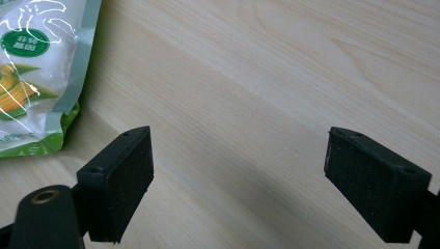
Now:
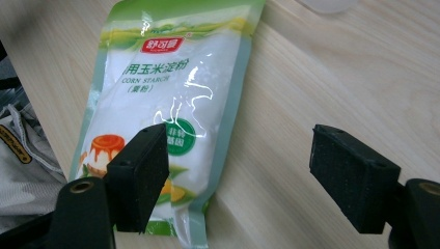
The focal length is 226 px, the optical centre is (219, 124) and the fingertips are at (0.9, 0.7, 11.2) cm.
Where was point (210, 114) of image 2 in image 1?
[64, 24]
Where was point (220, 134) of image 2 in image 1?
[78, 43]
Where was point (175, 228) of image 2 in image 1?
[30, 125]
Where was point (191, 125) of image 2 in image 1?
[44, 33]
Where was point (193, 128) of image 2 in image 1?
[46, 36]
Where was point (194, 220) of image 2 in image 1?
[52, 115]
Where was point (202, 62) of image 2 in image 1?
out of view
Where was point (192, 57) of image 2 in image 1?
out of view
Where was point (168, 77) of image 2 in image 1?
out of view
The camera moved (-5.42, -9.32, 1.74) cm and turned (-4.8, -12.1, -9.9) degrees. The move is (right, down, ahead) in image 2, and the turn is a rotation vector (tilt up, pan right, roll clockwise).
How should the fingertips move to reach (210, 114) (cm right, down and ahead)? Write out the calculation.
In image 1: (64, 24)
Lens distortion: small
With the camera's turn undone = (64, 24) rotated by (4.8, 12.1, 9.9) degrees = (140, -8)
Disparity in y = -8 - 114 = -122 px
Pixels from centre = -8 - 124 = -132 px
Depth = (focal length * move down - pixels from centre * move ahead) / disparity = (226 * (-9.32) - (-132) * 1.74) / (-122) = (-2106.32 - (-229.68)) / (-122) = -1876.64 / (-122) = 15.4 cm
Right of the camera = (x - centre x) * depth / focal length = (210 - 219) * 15.4 / 226 = -0.6 cm
Down from the camera = (y - centre y) * depth / focal length = (114 - 124) * 15.4 / 226 = -0.7 cm
Offset = (right, down, depth) - fingertips = (-0.6, -0.7, 15.4) - (0.9, 0.7, 11.2) = (-1.5, -1.4, 4.2) cm
Would the fingertips close on that exact spot? no
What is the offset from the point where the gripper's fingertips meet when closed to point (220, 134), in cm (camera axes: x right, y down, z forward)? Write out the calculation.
In image 1: (78, 43)
Lens distortion: small
With the camera's turn undone = (78, 43) rotated by (4.8, 12.1, 9.9) degrees = (149, 12)
Disparity in y = 12 - 134 = -122 px
Pixels from centre = 12 - 124 = -112 px
Depth = (focal length * move down - pixels from centre * move ahead) / disparity = (226 * (-9.32) - (-112) * 1.74) / (-122) = (-2106.32 - (-194.88)) / (-122) = -1911.44 / (-122) = 15.7 cm
Right of the camera = (x - centre x) * depth / focal length = (220 - 219) * 15.7 / 226 = 0.1 cm
Down from the camera = (y - centre y) * depth / focal length = (134 - 124) * 15.7 / 226 = 0.7 cm
Offset = (right, down, depth) - fingertips = (0.1, 0.7, 15.7) - (0.9, 0.7, 11.2) = (-0.8, 0.0, 4.5) cm
Would the fingertips close on that exact spot? no
